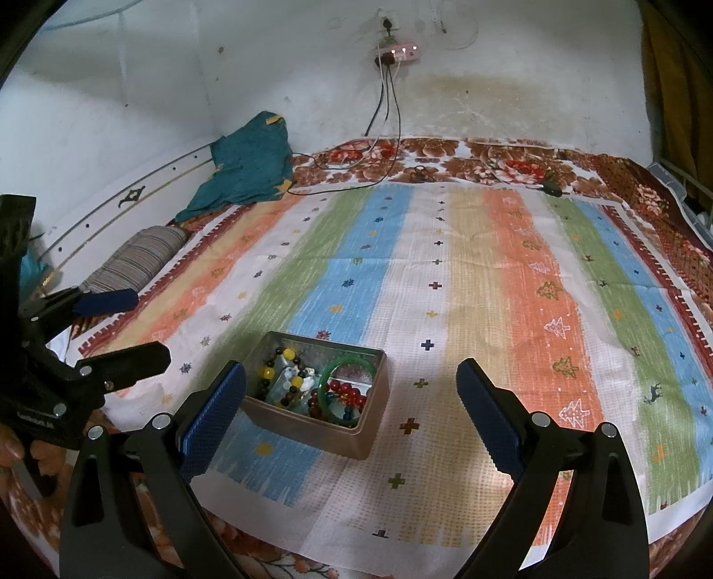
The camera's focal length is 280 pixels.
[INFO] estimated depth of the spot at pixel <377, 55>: 72 cm
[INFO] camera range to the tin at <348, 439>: 20 cm
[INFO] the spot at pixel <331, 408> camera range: 28 cm
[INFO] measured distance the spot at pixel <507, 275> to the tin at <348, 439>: 35 cm
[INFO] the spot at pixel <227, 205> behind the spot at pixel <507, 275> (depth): 51 cm
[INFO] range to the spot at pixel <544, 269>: 39 cm
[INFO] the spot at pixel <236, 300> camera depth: 46 cm
